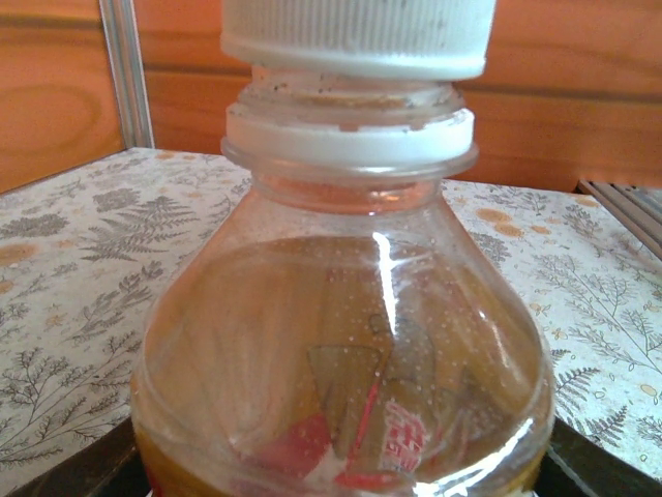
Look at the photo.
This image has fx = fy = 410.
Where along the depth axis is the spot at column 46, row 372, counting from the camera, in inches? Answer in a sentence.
From the lens, the spot at column 46, row 372 is about 9.0 inches away.

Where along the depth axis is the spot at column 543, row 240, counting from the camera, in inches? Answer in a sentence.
From the lens, the spot at column 543, row 240 is about 16.4 inches away.

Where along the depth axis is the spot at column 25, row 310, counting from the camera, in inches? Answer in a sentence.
From the lens, the spot at column 25, row 310 is about 11.0 inches away.

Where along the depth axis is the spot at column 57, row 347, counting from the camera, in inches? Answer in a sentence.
From the lens, the spot at column 57, row 347 is about 9.7 inches away.

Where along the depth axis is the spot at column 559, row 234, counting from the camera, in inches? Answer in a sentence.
From the lens, the spot at column 559, row 234 is about 17.0 inches away.

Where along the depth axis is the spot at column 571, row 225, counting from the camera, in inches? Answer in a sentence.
From the lens, the spot at column 571, row 225 is about 18.0 inches away.

